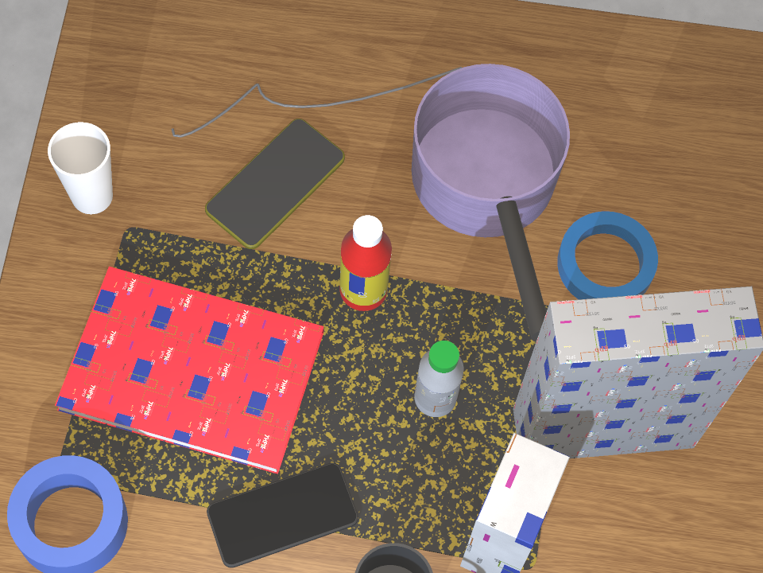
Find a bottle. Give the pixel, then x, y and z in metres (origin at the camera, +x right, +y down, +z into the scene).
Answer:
[439, 380], at (0.058, 0.094, 1.611)

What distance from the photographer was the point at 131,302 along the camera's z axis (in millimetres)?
1721

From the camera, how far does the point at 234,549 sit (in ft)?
5.338

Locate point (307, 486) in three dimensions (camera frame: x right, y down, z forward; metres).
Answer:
(-0.077, 0.207, 1.656)

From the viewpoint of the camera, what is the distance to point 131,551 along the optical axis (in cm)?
163.3

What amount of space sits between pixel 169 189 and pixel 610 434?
0.566 m

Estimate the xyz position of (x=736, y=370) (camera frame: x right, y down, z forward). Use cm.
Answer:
(32.8, 7.8, 147.8)

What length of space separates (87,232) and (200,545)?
379mm

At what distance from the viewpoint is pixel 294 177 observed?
1.799 m

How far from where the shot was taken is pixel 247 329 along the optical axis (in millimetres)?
1714

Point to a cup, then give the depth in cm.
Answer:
[81,157], 175.7 cm

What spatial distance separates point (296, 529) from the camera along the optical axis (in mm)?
1638

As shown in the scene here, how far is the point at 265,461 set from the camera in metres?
1.656

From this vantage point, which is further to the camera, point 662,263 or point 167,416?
point 662,263

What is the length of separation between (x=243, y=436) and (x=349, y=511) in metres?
0.135

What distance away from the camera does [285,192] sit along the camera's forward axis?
179.1cm

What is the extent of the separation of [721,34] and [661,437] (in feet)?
1.763

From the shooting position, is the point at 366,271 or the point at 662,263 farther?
the point at 662,263

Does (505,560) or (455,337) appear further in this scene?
(455,337)
